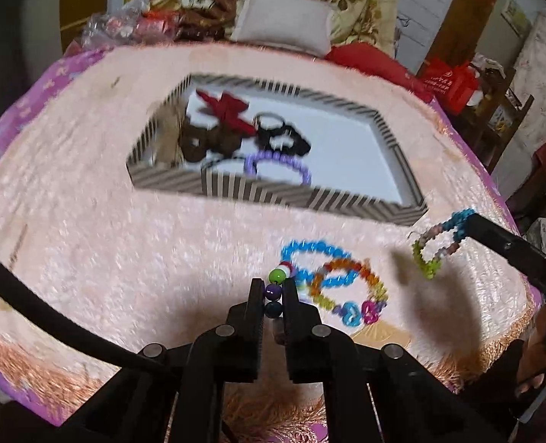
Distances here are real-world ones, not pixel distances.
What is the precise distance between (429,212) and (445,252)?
17.5 cm

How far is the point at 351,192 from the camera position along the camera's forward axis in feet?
0.887

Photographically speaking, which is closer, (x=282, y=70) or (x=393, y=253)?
(x=393, y=253)

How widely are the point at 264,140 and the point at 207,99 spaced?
101 millimetres

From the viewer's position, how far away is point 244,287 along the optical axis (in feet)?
0.599

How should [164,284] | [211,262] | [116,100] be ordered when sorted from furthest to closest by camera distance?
[116,100], [211,262], [164,284]

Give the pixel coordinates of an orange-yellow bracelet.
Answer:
(350,278)

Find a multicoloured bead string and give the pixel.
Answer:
[274,293]

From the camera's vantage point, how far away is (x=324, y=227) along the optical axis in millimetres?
232

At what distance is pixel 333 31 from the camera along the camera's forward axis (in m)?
0.784

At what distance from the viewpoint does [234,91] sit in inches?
13.22

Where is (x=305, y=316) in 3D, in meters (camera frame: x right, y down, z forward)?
(0.013, 0.038, 0.088)

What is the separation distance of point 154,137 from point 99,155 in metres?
0.082

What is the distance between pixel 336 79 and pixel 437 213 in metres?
0.419

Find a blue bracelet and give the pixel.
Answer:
(314, 247)

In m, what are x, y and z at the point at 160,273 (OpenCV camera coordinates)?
(-0.093, 0.042, 0.173)

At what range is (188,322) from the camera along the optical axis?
15.7cm

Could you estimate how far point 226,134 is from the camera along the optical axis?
253 millimetres

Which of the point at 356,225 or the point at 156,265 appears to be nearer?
the point at 156,265

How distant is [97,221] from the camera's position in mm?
183
